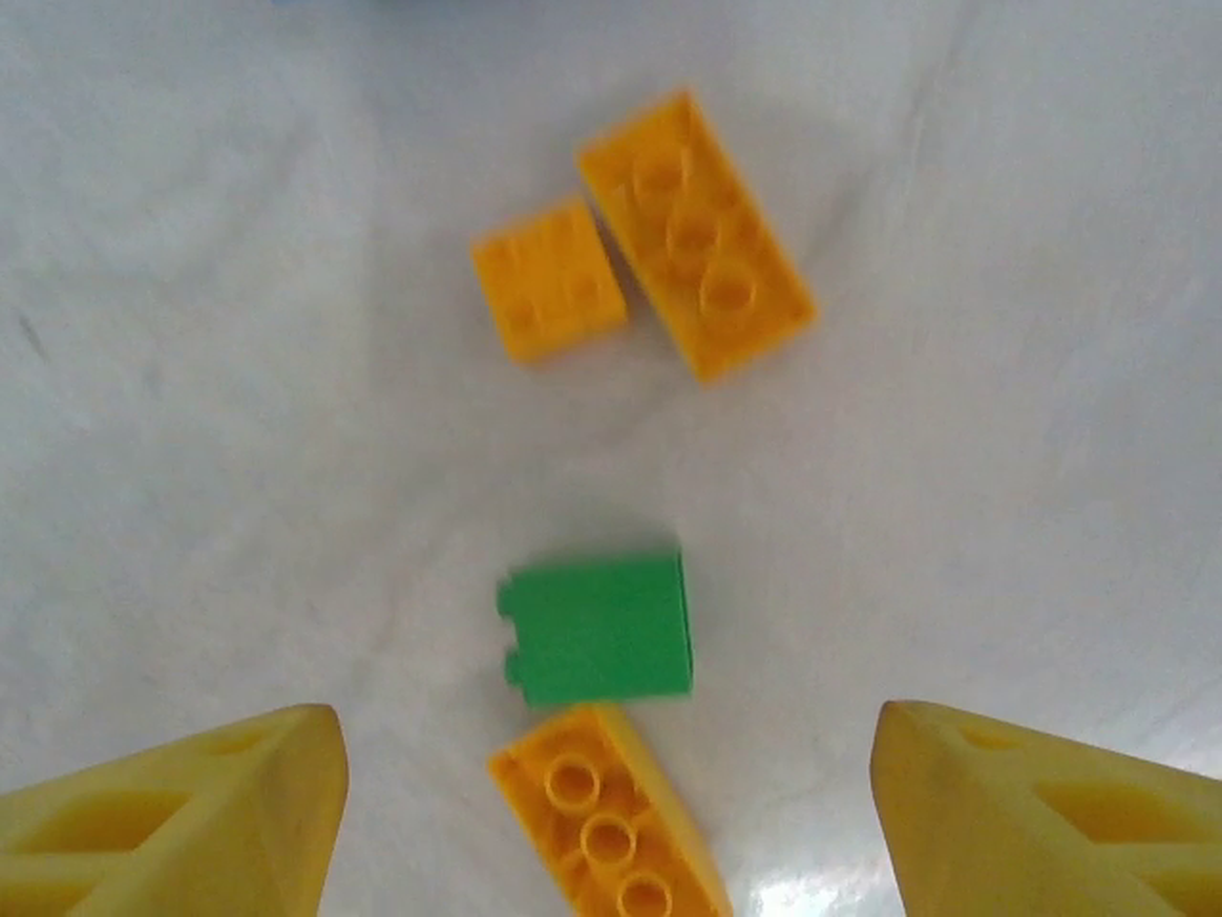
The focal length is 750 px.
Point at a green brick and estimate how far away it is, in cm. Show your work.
Pixel: (596, 627)
Endpoints: (516, 638), (688, 619)
Size in pixels = sqrt((688 - 516)**2 + (638 - 619)**2) = 173 px
Real size ~ 3.9 cm
Depth = focal length * real size / size in pixels = 750 * 3.9 / 173 = 16.9 cm
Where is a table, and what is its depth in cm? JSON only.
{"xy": [993, 480], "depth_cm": 18.7}
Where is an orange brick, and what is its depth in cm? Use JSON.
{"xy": [611, 831], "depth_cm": 17.8}
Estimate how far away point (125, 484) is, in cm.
21.8
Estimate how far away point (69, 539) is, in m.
0.22
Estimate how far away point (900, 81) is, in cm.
19.1
